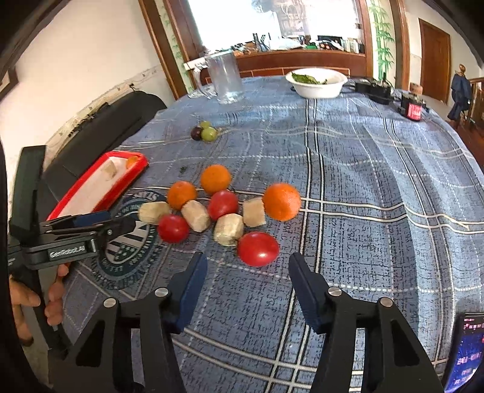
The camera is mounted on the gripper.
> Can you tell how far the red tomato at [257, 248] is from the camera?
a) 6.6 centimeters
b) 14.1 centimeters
b
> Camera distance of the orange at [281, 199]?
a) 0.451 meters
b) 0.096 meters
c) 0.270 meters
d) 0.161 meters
d
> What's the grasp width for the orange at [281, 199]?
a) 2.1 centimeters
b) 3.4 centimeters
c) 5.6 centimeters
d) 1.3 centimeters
b
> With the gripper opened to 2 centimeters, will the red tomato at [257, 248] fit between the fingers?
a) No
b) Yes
a
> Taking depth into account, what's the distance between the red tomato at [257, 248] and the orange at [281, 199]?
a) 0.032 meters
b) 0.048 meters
b
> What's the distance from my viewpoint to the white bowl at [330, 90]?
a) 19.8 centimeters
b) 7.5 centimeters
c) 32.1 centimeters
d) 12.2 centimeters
c
